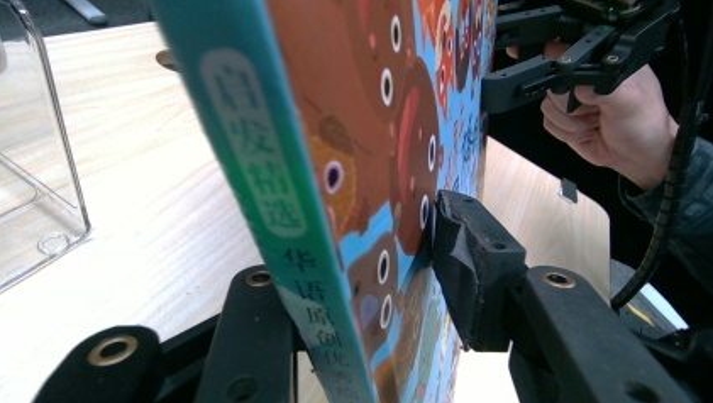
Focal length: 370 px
> camera to the surface at (556, 134) longer than camera to the surface at (405, 187)?
Yes.
> camera to the surface at (569, 327) longer than camera to the surface at (644, 187)?
No.
> camera to the surface at (109, 166) longer than camera to the surface at (285, 55)?
Yes.
> What distance separates the surface at (502, 332) from the surface at (405, 187) (cm)?
3.7 centimeters.
> So is the surface at (502, 332) further from the camera than 6 centimeters, would you say?
Yes.
> how far away is the surface at (644, 187) from the surface at (285, 55)
(Unit: cm)
35.0 centimeters.
